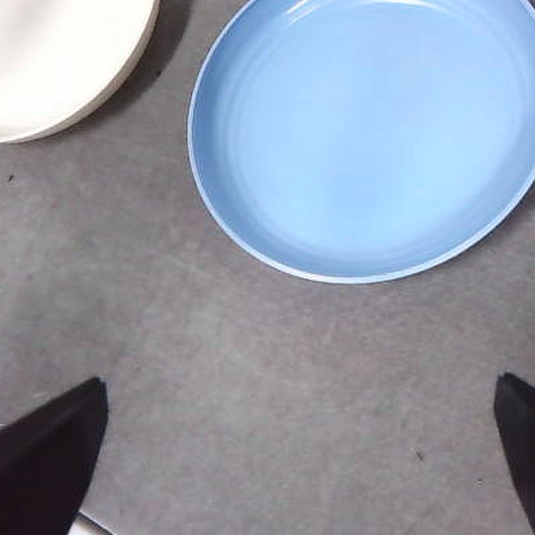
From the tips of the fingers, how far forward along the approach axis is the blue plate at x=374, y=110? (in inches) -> 9.9 in
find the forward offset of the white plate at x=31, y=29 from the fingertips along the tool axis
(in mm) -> 358 mm
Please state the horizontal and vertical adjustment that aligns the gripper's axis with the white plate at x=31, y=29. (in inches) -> Left 7.5 in, then up 2.4 in
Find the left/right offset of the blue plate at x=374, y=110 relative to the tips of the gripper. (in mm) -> Right 42 mm
